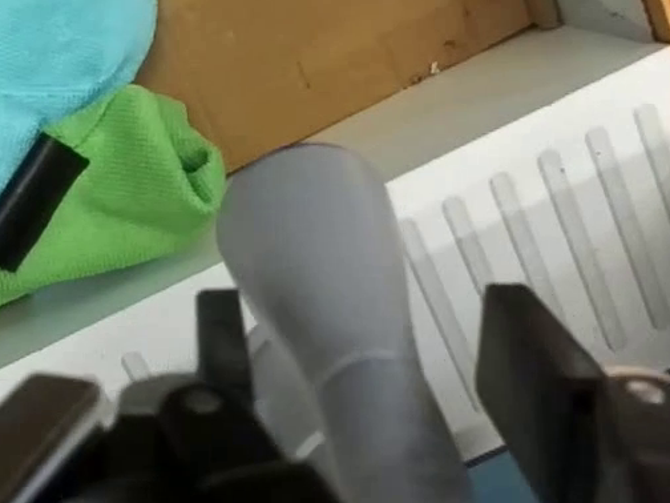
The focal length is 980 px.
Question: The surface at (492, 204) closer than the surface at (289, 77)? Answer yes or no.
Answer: Yes

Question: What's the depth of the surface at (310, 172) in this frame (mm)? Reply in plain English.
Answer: The camera is separated from the surface at (310, 172) by 190mm.

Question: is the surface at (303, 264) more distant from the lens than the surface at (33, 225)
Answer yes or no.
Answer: No

